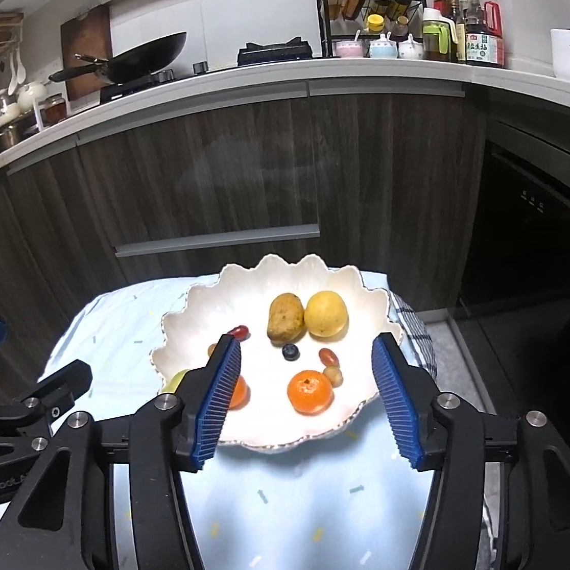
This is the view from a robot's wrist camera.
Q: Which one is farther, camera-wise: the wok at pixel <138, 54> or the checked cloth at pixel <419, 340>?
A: wok
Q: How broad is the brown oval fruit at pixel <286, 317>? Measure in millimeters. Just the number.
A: 45
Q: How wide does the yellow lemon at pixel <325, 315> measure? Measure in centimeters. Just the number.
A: 5.4
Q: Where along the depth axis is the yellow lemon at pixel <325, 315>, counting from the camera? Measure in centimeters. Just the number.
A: 37.0
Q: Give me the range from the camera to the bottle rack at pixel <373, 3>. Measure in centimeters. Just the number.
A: 75.6
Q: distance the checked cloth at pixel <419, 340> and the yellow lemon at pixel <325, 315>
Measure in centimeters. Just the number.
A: 13.1
